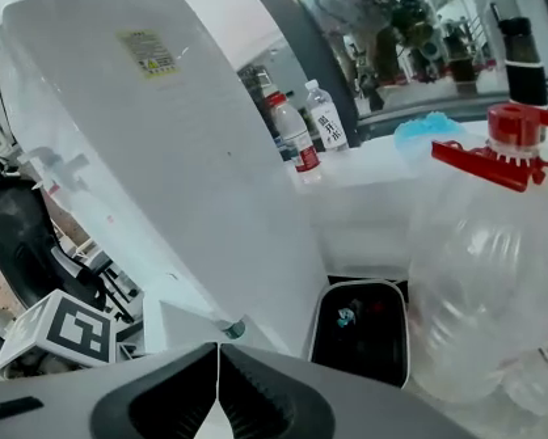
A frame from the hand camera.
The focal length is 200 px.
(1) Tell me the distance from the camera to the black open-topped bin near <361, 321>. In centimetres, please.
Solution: 41.1 cm
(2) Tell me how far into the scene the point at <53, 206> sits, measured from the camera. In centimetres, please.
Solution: 168.8 cm
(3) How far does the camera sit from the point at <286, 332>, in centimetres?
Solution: 31.4 cm
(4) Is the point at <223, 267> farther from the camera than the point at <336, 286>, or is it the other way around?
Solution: The point at <336, 286>
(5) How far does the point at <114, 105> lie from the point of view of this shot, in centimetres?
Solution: 12.7 cm
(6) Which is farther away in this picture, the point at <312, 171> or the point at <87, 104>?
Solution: The point at <312, 171>
